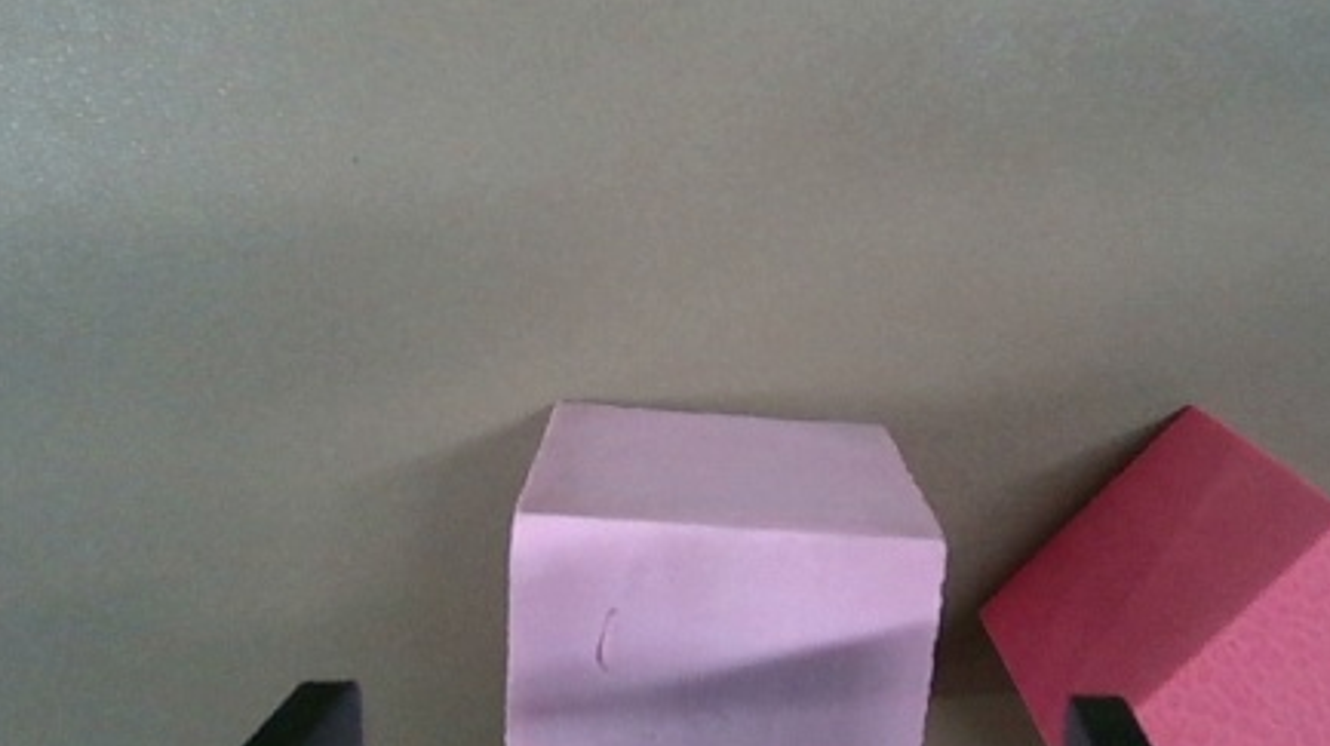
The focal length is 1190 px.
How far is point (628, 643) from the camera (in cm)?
16.7
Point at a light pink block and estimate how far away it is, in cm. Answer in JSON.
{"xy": [723, 578], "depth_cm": 16.7}
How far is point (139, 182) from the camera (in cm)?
20.8
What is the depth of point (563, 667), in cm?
16.7
